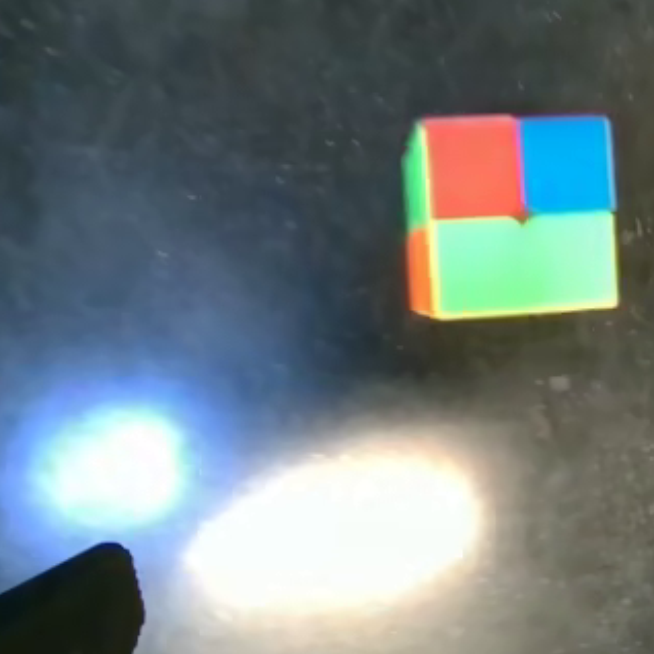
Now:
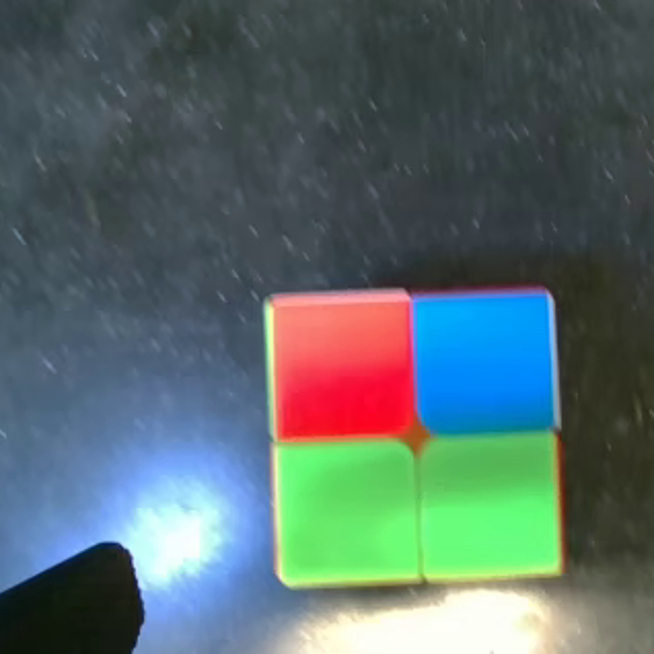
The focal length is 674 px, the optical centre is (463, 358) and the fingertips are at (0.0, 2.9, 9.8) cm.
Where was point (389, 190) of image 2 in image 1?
[454, 59]
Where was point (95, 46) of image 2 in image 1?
out of view
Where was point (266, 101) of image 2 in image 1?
out of view
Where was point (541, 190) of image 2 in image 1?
[568, 60]
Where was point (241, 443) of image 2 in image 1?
[352, 253]
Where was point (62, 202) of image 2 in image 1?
[195, 66]
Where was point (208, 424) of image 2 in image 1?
[325, 242]
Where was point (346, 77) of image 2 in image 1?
out of view
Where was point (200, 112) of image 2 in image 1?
out of view
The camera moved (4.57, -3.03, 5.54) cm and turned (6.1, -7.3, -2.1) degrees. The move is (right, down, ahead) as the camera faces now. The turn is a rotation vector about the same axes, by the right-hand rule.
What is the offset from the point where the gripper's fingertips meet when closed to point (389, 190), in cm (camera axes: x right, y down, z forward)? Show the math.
In image 1: (454, 59)
Lens distortion: small
Corrected for the turn = (454, 59) rotated by (-6.1, 7.3, 2.1) degrees = (548, 141)
Shift in x = 548 - 389 = 159 px
Pixels from centre = 548 - 463 = 85 px
Depth = (focal length * move right - pixels from centre * move ahead) / shift = (674 * 4.57 - 85 * 5.54) / 159 = (3080.18 - 470.9) / 159 = 2609.28 / 159 = 16.4 cm
Right of the camera = (x - centre x) * depth / focal length = (389 - 463) * 16.4 / 674 = -1.8 cm
Down from the camera = (y - centre y) * depth / focal length = (190 - 358) * 16.4 / 674 = -4.1 cm
From the fingertips = (right, down, depth) - fingertips = (-1.8, -4.1, 16.4) - (0.0, 2.9, 9.8) = (-1.8, -7.0, 6.6) cm
Between the fingers? no
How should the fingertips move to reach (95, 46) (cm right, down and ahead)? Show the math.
In image 1: out of view, so can't triangulate
Estimated depth ~ 15.8 cm
Right of the camera = (x - centre x) * depth / focal length = (95 - 463) * 15.8 / 674 = -8.6 cm
Down from the camera = (y - centre y) * depth / focal length = (46 - 358) * 15.8 / 674 = -7.3 cm
From the fingertips = (right, down, depth) - fingertips = (-8.6, -7.3, 15.8) - (0.0, 2.9, 9.8) = (-8.6, -10.2, 6.0) cm
Between the fingers? no
